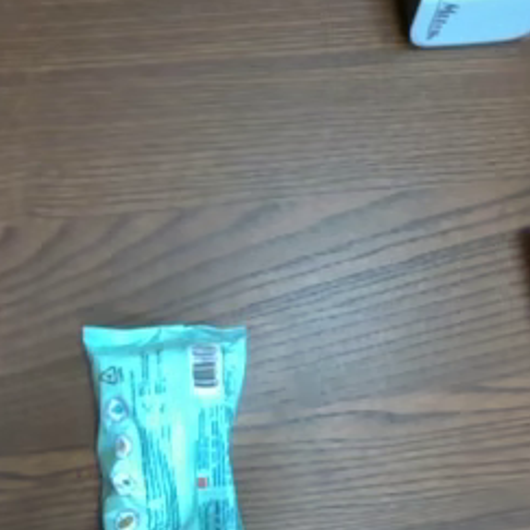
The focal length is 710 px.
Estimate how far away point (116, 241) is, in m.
0.393
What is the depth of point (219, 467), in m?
0.359
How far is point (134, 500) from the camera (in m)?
0.349
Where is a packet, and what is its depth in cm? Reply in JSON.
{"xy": [169, 367], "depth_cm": 36.8}
